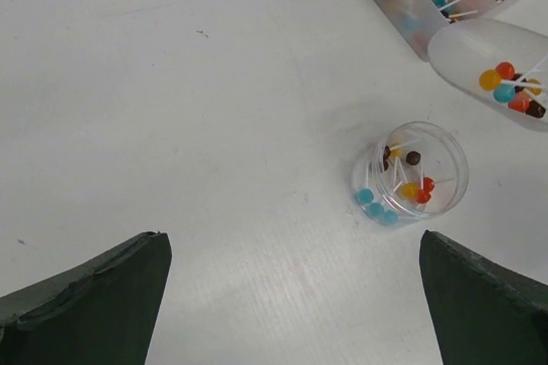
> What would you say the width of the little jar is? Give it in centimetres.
8.4 cm
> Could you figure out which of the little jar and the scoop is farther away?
The little jar
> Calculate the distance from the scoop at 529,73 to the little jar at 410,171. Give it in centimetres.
14.9 cm
